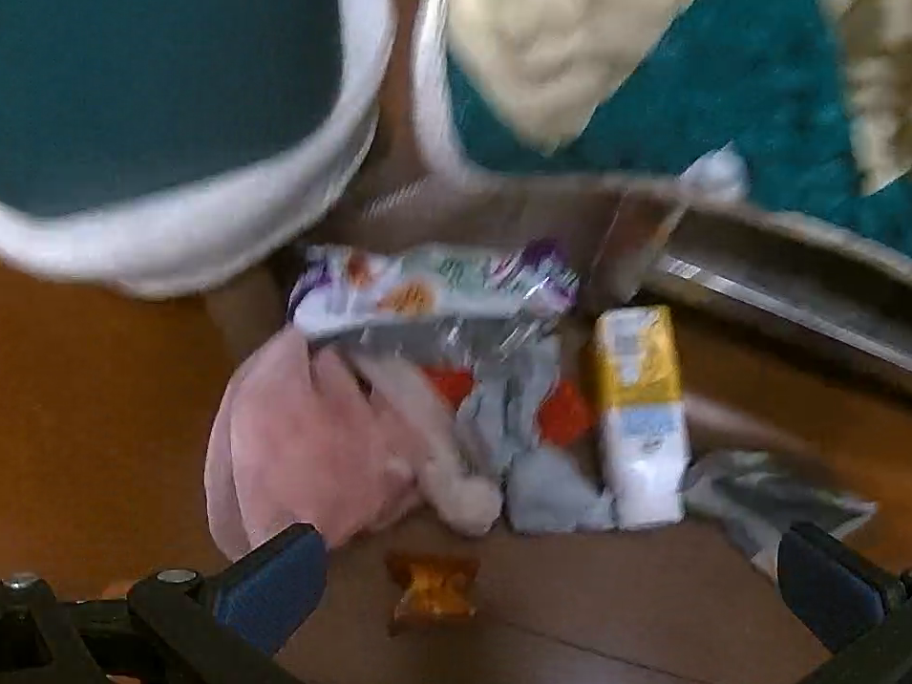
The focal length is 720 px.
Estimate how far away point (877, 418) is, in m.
0.500
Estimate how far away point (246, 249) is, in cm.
33.0
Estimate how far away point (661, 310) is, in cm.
44.9
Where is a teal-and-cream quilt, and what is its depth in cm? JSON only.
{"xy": [896, 39], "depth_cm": 19.7}
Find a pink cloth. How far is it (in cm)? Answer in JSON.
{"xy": [311, 449], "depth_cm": 35.6}
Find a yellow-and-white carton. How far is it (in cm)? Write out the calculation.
Location: (639, 416)
Edges: (632, 306), (652, 527)
Span in the image = √((652 - 632)² + (527 - 306)²) = 222 px
Physical span ≈ 13.6 cm
Distance from the camera = focal length · physical span / span in the image = 720 · 13.6 / 222 = 44.1 cm
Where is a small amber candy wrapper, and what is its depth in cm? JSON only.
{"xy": [435, 590], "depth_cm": 39.5}
